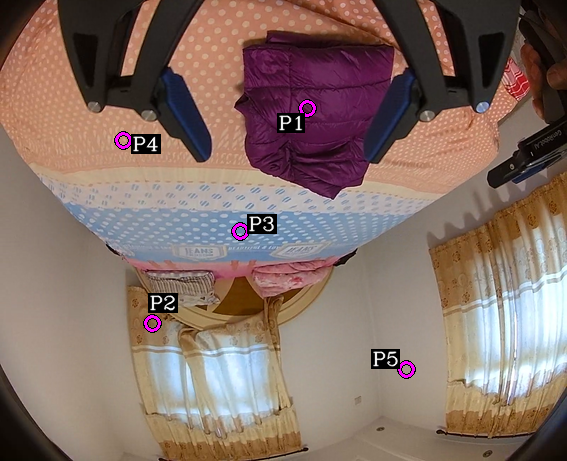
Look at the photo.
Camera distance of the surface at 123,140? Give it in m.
~0.33m
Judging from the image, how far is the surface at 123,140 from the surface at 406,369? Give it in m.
~2.59m
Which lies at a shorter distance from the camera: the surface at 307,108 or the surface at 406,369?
The surface at 307,108
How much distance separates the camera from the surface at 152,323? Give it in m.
~1.47m
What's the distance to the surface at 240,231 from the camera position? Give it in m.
~0.88m
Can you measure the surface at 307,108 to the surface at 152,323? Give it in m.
~2.03m
